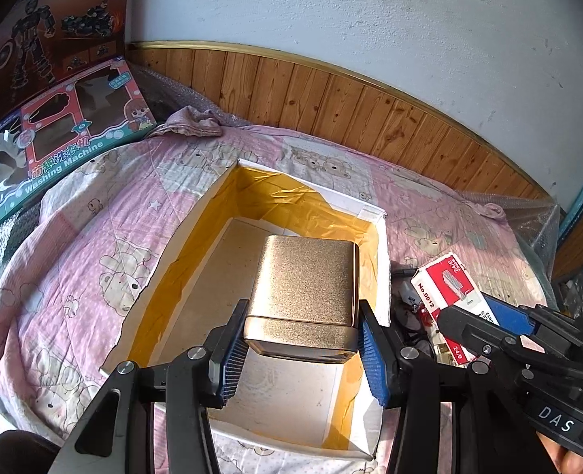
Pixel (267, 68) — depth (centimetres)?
52.6 cm.

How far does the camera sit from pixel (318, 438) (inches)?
8.7 in.

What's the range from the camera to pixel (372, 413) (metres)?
0.164 m.

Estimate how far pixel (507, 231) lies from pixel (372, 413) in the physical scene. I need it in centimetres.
87.3 cm.

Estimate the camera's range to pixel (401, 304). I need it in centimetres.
36.2 cm.

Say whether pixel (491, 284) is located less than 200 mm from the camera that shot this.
No.

